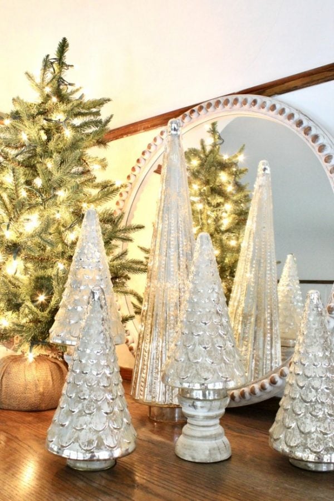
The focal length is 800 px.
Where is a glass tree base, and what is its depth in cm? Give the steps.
Location: (91, 465)
Edge pixels: (67, 465), (115, 463)
Size in the image = sqrt((115 - 67)^2 + (465 - 463)^2) = 48 px
Actual size: about 6.4 cm
Distance = focal length * actual size / size in the image = 800 * 6.4 / 48 = 106.7 cm
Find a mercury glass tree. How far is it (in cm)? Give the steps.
Location: (165, 280)
Edge pixels: (151, 416), (178, 119)
Size in the image = sqrt((178 - 151)^2 + (416 - 119)^2) = 298 px
Actual size: about 49.6 cm
Distance = focal length * actual size / size in the image = 800 * 49.6 / 298 = 133.2 cm
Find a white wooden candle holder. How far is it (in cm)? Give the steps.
Location: (203, 426)
Edge pixels: (202, 389), (203, 462)
Size in the image = sqrt((203 - 202)^2 + (462 - 389)^2) = 73 px
Actual size: about 10.1 cm
Distance = focal length * actual size / size in the image = 800 * 10.1 / 73 = 110.7 cm
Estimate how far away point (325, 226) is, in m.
1.338
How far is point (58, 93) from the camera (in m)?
1.566
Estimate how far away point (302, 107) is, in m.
1.407
